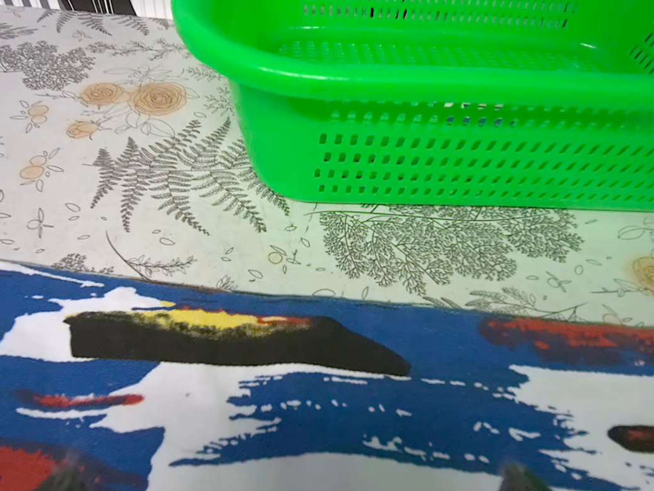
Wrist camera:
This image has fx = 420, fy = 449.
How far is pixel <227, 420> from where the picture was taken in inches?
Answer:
6.7 in
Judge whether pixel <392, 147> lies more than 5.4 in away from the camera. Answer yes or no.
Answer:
yes
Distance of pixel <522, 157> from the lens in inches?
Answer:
8.7 in
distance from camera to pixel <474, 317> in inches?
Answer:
8.4 in
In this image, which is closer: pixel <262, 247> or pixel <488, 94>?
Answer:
pixel <488, 94>
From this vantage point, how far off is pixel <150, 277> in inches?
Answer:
8.2 in
